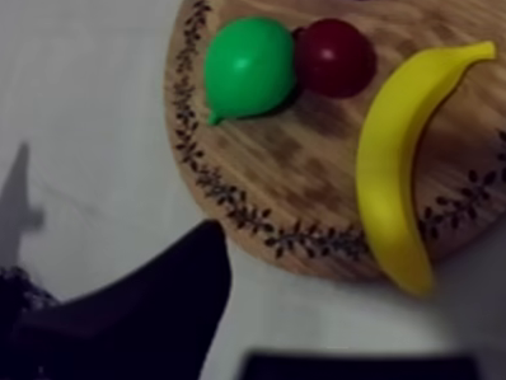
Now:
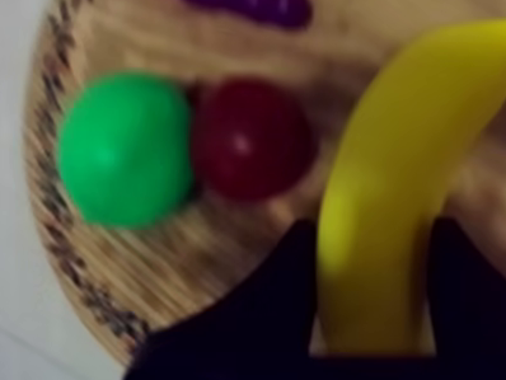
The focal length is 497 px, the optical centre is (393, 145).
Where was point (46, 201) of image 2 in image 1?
[179, 114]
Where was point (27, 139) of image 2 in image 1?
[168, 75]
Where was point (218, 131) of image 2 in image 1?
[313, 44]
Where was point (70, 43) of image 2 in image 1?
[208, 11]
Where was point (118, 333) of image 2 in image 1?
[221, 202]
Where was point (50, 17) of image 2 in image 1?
out of view
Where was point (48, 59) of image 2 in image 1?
[190, 20]
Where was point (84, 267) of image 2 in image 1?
[202, 157]
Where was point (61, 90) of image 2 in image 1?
[198, 39]
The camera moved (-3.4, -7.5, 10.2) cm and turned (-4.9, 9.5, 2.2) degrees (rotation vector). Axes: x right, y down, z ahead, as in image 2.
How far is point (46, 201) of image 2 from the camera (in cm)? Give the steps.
Match in image 1: (179, 114)
Lens distortion: too large to triangulate
Estimated depth ~ 22.0 cm
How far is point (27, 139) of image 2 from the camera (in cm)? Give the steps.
Match in image 1: (168, 75)
Lens distortion: too large to triangulate
Estimated depth ~ 22.4 cm
